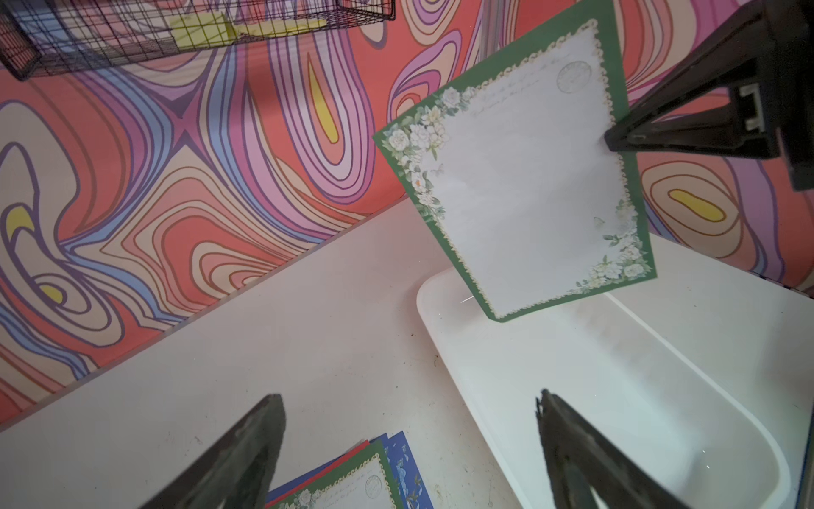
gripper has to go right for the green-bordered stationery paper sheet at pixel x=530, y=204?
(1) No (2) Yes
2
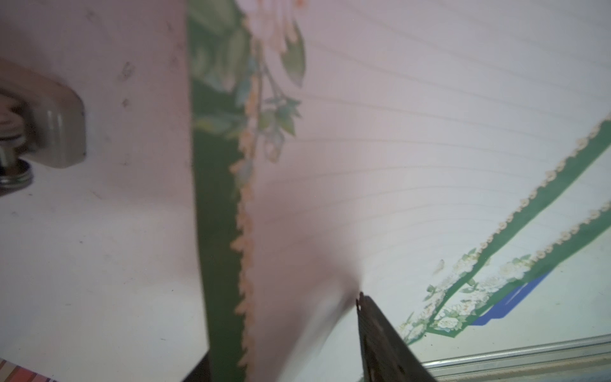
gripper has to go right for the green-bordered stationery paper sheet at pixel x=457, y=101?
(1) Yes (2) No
1
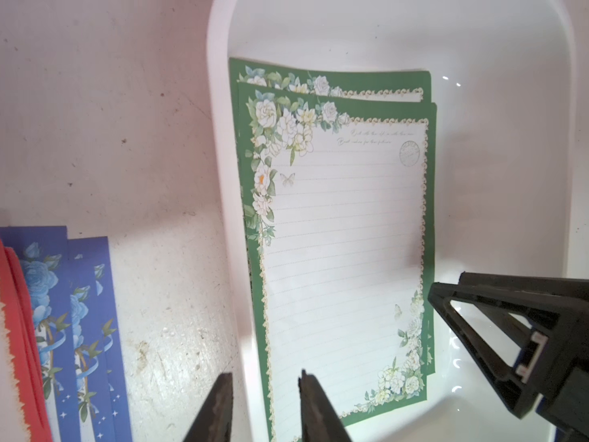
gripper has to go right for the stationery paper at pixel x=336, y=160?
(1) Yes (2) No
1
